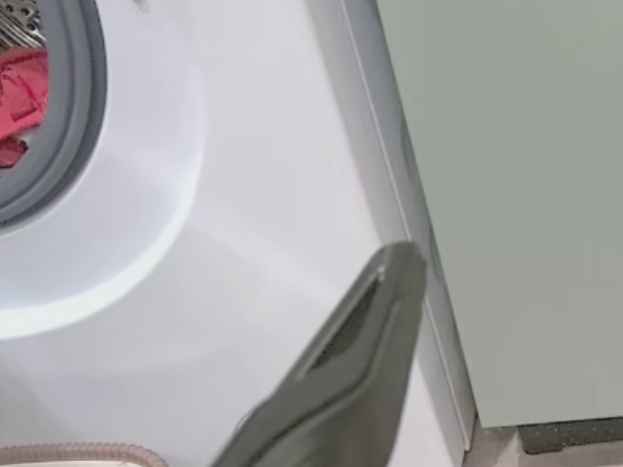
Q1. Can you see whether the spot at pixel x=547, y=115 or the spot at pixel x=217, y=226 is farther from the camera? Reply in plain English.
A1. Between the spot at pixel x=547, y=115 and the spot at pixel x=217, y=226, the object deeper in the scene is the spot at pixel x=217, y=226.

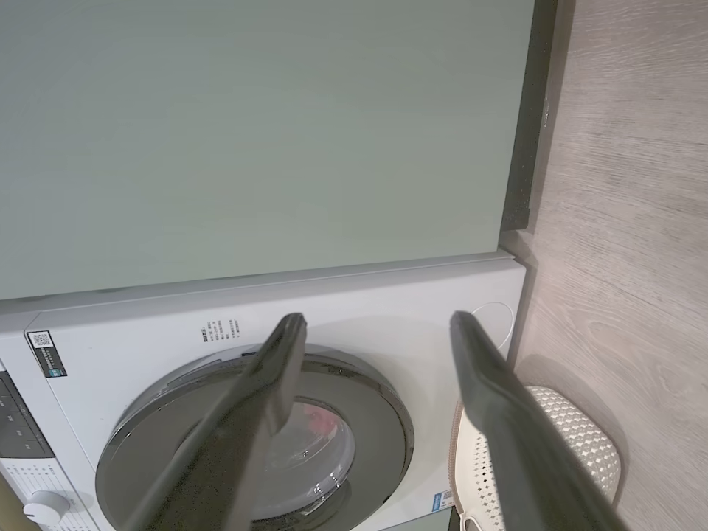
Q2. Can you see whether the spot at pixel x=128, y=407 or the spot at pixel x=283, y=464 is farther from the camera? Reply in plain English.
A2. Between the spot at pixel x=128, y=407 and the spot at pixel x=283, y=464, the object deeper in the scene is the spot at pixel x=283, y=464.

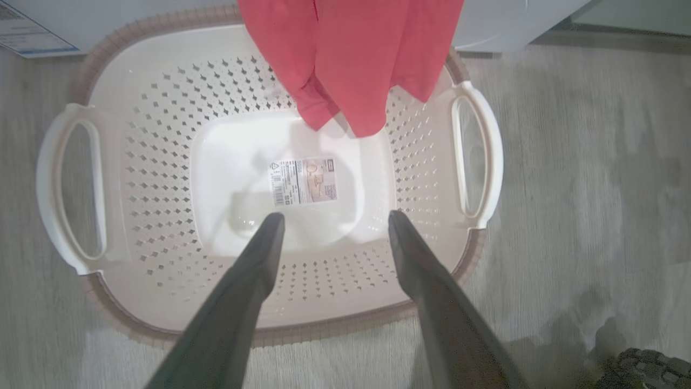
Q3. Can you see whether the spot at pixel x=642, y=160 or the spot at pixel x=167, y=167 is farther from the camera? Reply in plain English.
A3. Between the spot at pixel x=642, y=160 and the spot at pixel x=167, y=167, the object deeper in the scene is the spot at pixel x=642, y=160.

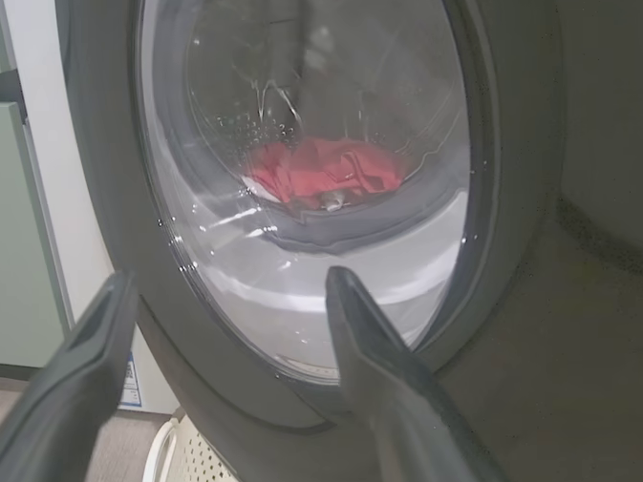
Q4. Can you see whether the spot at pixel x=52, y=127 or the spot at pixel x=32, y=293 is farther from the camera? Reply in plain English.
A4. Between the spot at pixel x=52, y=127 and the spot at pixel x=32, y=293, the object deeper in the scene is the spot at pixel x=32, y=293.

